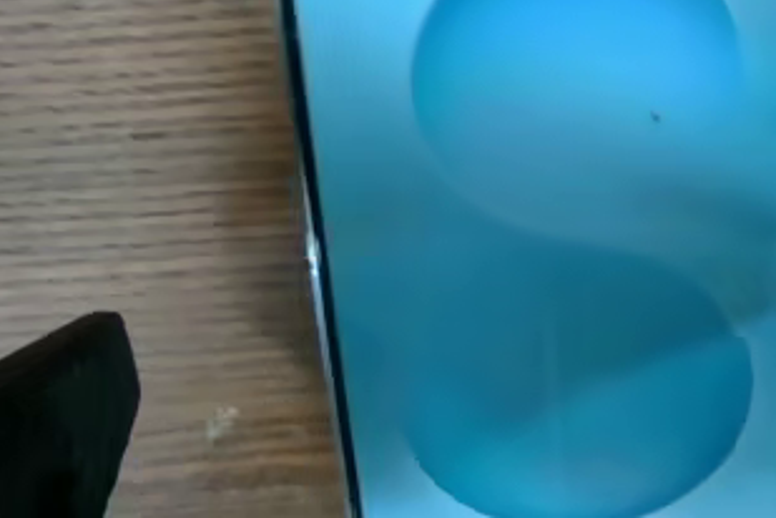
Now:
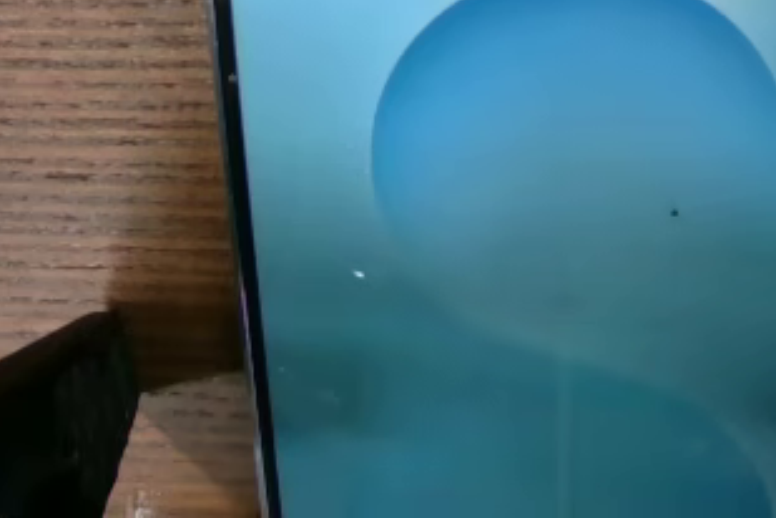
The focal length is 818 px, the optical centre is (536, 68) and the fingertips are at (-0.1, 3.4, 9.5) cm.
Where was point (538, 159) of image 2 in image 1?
[545, 84]
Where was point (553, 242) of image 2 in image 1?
[560, 152]
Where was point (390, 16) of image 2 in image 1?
out of view
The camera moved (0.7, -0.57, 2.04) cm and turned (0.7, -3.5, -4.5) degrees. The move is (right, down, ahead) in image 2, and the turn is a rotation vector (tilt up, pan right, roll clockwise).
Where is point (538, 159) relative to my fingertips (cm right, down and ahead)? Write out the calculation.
Same point in image 1: (545, 84)
Lens distortion: small
With the camera's turn undone = (545, 84) rotated by (-0.7, 3.5, 4.5) degrees = (593, 97)
Shift in y = 97 − 159 = -62 px
Pixels from centre = 97 − 68 = 29 px
Depth = (focal length × move down − pixels from centre × move ahead) / shift = (818 × (-0.57) − 29 × 2.04) / (-62) = (-466.26 − 59.16) / (-62) = -525.42 / (-62) = 8.5 cm
Right of the camera = (x − centre x) × depth / focal length = (538 − 536) × 8.5 / 818 = 0.0 cm
Down from the camera = (y − centre y) × depth / focal length = (159 − 68) × 8.5 / 818 = 0.9 cm
Offset = (right, down, depth) − fingertips = (0.0, 0.9, 8.5) − (-0.1, 3.4, 9.5) = (0.1, -2.5, -1.0) cm
Between the fingers? no
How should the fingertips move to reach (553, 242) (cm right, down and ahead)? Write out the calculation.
Same point in image 1: (560, 152)
Lens distortion: small
With the camera's turn undone = (560, 152) rotated by (-0.7, 3.5, 4.5) degrees = (603, 166)
Shift in y = 166 − 242 = -76 px
Pixels from centre = 166 − 68 = 98 px
Depth = (focal length × move down − pixels from centre × move ahead) / shift = (818 × (-0.57) − 98 × 2.04) / (-76) = (-466.26 − 199.92) / (-76) = -666.18 / (-76) = 8.8 cm
Right of the camera = (x − centre x) × depth / focal length = (553 − 536) × 8.8 / 818 = 0.2 cm
Down from the camera = (y − centre y) × depth / focal length = (242 − 68) × 8.8 / 818 = 1.9 cm
Offset = (right, down, depth) − fingertips = (0.2, 1.9, 8.8) − (-0.1, 3.4, 9.5) = (0.3, -1.5, -0.7) cm
Between the fingers? maybe
